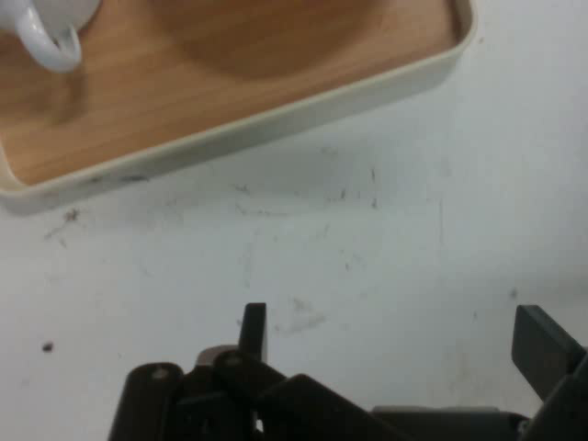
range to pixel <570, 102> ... 310 mm
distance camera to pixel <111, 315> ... 335 mm
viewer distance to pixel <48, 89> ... 337 mm
